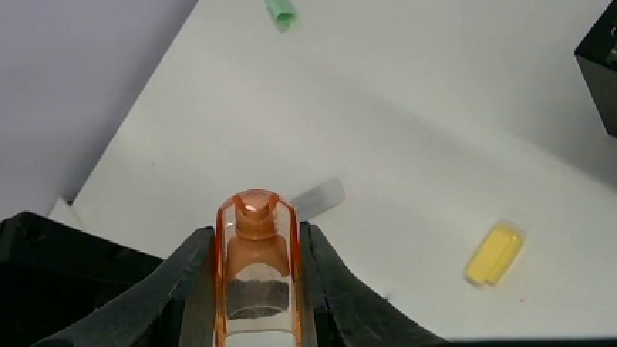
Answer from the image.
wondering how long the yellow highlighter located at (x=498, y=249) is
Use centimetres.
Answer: about 4.8 cm
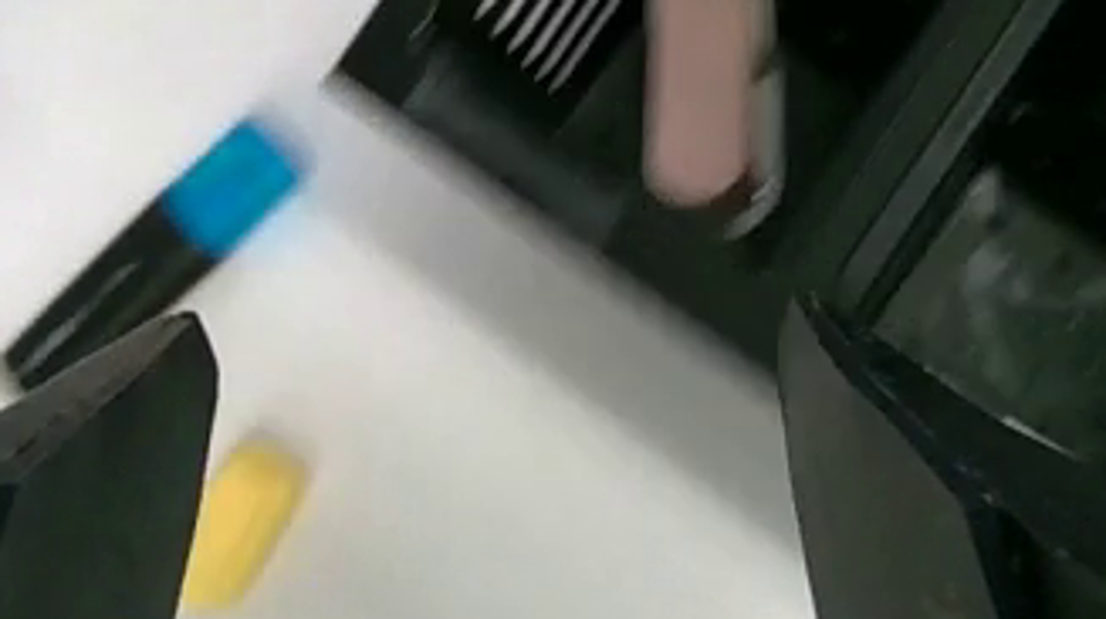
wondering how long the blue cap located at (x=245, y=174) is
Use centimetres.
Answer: about 3.7 cm
